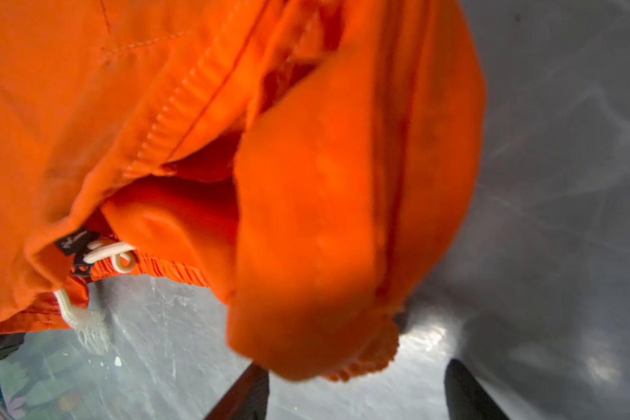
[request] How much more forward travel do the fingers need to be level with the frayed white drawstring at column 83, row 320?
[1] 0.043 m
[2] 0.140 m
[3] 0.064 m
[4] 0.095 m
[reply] 4
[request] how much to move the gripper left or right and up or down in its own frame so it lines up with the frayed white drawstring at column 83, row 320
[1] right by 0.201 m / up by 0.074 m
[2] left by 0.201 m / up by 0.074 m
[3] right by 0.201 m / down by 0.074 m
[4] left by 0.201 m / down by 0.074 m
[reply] 4
